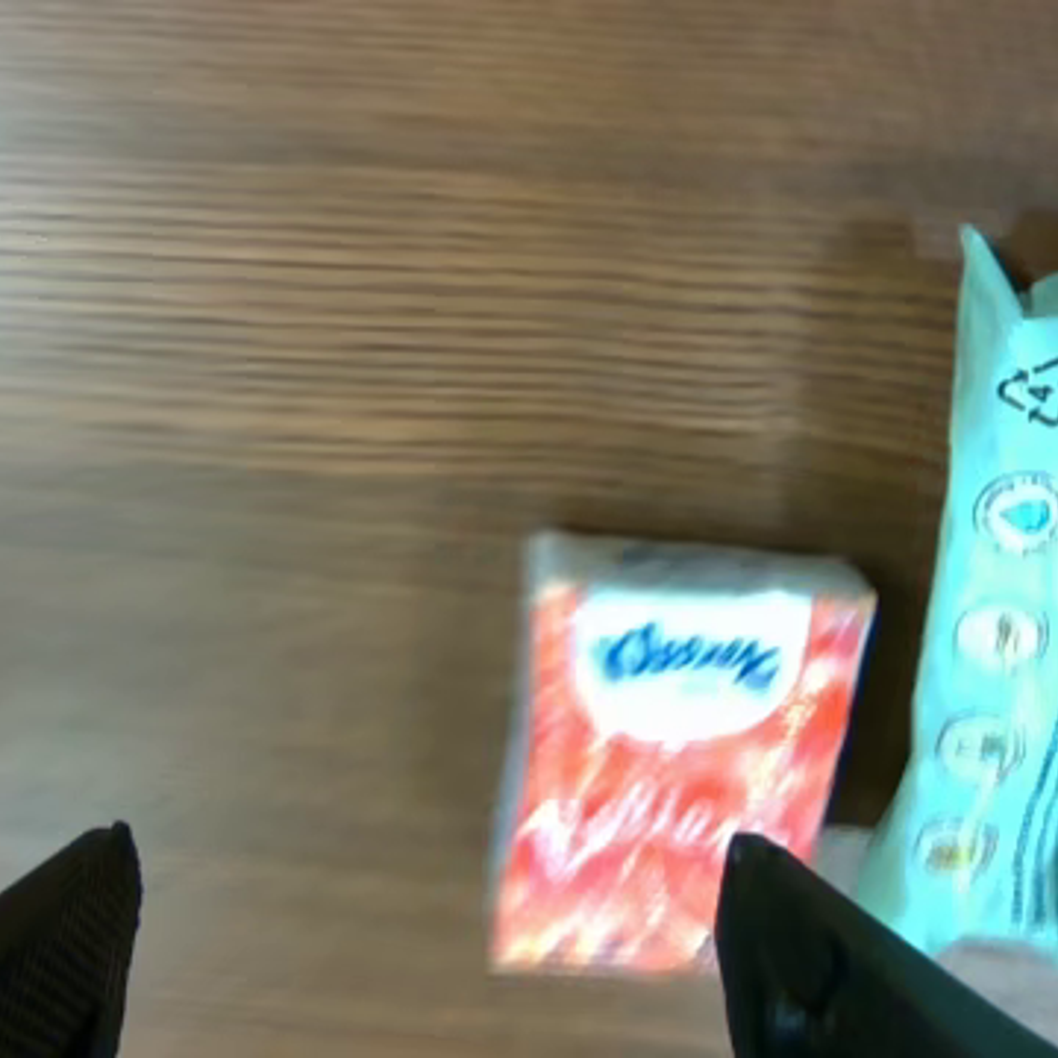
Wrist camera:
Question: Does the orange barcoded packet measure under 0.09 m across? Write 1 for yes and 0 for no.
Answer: 1

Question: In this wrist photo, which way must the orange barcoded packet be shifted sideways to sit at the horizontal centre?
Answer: Left

